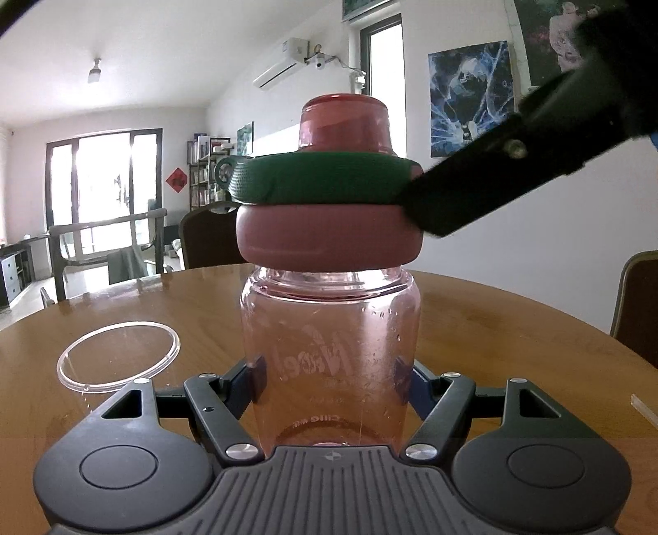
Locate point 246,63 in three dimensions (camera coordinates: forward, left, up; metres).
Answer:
(2.809, 1.096, 2.687)

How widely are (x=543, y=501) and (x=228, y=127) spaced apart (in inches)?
170.58

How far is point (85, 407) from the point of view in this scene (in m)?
0.186

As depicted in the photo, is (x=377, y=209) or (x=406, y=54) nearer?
(x=377, y=209)

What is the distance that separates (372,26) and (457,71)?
984 mm

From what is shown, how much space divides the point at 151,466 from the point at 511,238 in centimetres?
144.2

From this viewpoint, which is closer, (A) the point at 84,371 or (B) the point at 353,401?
(B) the point at 353,401

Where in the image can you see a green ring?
[321,180]

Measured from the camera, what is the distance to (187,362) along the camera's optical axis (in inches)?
11.01

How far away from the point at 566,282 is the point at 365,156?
1.342 m

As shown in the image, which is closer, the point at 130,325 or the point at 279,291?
the point at 279,291

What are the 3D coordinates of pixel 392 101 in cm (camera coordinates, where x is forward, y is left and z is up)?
(171.4, -34.6, 123.3)

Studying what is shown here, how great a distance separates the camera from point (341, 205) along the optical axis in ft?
0.267

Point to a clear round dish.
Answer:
[118, 354]

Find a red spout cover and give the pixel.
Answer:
(344, 121)

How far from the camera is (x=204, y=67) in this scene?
2691 mm

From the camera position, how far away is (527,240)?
115.4 centimetres

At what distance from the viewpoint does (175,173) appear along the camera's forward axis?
3948mm

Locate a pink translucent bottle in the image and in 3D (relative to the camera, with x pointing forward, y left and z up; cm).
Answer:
[332,363], at (9.4, 0.2, -2.2)

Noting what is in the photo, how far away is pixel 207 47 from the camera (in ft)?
7.427

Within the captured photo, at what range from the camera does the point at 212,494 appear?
4.8 centimetres

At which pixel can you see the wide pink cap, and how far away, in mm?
(330,235), 84 mm
